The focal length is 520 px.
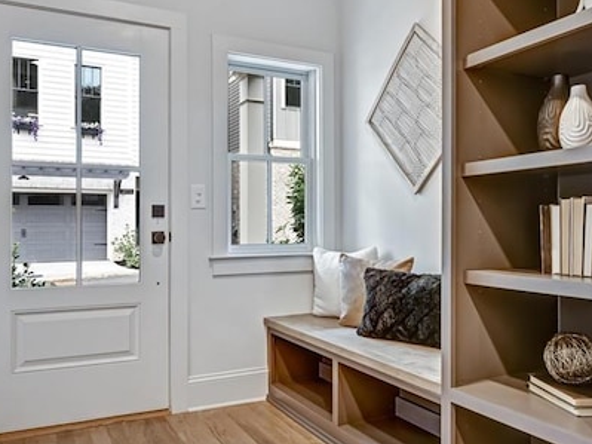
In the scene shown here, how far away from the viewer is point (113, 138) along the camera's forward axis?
2484 mm

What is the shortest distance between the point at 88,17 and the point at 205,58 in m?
0.60

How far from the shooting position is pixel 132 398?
251 centimetres

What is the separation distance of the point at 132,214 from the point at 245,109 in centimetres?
88

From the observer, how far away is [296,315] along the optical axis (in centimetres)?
296

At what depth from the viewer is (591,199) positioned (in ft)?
4.89

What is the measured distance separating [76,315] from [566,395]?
79.3 inches

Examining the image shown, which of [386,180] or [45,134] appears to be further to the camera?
[386,180]

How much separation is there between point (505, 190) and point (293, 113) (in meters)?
1.56

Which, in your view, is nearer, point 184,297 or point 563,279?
point 563,279

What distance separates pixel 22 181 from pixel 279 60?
4.91 ft

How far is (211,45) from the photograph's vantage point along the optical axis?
2.73 metres

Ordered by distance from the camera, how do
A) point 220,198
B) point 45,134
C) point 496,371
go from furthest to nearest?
point 220,198
point 45,134
point 496,371

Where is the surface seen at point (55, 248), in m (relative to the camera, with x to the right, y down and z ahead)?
(-1.12, 0.12, 2.36)

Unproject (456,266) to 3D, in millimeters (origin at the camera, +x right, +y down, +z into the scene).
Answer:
(503, 141, 1680)

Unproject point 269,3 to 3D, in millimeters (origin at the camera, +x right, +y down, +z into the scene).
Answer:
(-155, -1218, 2919)

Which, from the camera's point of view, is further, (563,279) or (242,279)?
(242,279)

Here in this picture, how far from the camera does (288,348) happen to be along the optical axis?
2898 millimetres

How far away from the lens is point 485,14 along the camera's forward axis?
68.8 inches

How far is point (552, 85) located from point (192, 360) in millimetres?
2013

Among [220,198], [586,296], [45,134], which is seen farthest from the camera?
[220,198]

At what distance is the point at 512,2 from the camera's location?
1.81 metres

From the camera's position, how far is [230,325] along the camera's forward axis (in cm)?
278
